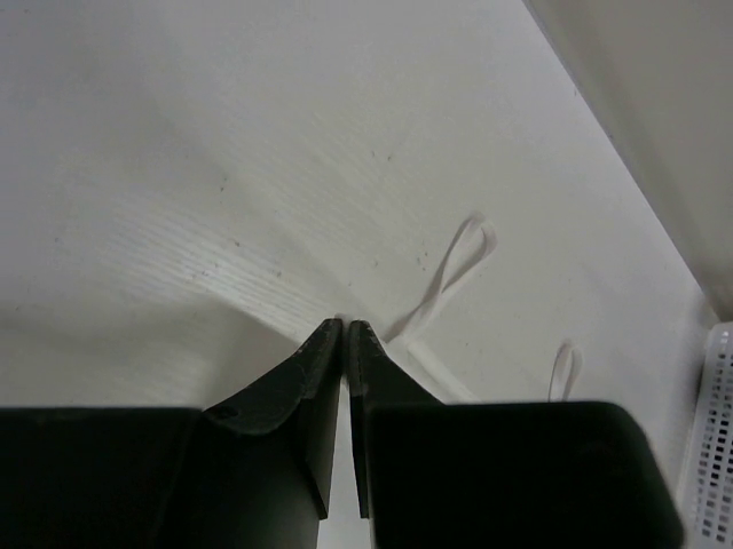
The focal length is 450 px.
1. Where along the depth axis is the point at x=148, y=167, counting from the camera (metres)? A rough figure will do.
Its depth is about 0.17 m.
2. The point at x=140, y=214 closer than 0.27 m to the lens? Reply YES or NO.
YES
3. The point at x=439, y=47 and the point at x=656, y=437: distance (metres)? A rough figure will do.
~0.48 m
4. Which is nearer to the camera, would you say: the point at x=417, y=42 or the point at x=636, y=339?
The point at x=417, y=42 is closer.
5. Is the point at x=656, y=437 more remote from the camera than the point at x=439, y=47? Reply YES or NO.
YES
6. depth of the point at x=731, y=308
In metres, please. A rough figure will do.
Roughly 0.60 m from the viewpoint.
